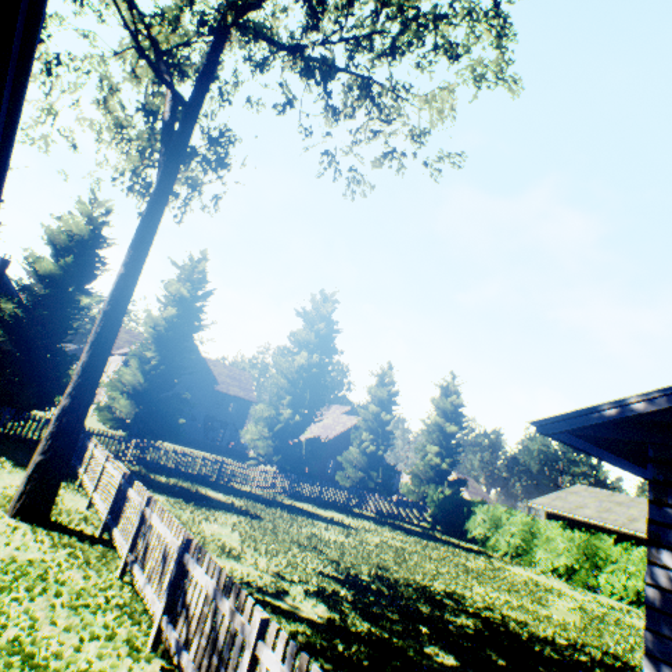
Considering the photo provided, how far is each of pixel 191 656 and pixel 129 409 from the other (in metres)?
19.8

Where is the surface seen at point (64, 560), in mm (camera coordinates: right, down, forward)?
(-5040, 4098, 8434)

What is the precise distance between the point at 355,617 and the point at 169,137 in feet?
43.4

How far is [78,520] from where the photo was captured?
11026mm

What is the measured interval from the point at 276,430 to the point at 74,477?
14166 millimetres

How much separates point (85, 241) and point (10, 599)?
1906 centimetres

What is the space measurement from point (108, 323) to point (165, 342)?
14670mm

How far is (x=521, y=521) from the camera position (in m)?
29.1

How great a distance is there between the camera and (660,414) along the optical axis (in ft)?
19.9

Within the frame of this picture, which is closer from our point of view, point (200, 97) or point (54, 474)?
point (54, 474)

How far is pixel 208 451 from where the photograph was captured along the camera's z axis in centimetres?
4688

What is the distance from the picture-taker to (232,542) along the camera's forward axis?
13482 millimetres

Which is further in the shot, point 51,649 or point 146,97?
point 146,97

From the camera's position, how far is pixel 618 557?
24.8 meters

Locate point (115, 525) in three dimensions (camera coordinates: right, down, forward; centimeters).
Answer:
(-480, 406, 986)

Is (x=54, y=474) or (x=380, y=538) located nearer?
(x=54, y=474)

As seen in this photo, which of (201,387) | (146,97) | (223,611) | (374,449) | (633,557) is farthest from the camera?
(201,387)

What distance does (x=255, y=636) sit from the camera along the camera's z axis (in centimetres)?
464

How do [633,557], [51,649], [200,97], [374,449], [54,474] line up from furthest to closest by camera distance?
[374,449], [633,557], [200,97], [54,474], [51,649]

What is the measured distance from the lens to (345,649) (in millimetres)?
8371

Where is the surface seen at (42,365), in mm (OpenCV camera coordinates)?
(-13503, 1258, 20054)

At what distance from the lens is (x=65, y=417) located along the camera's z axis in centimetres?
1038

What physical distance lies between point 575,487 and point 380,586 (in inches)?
1078
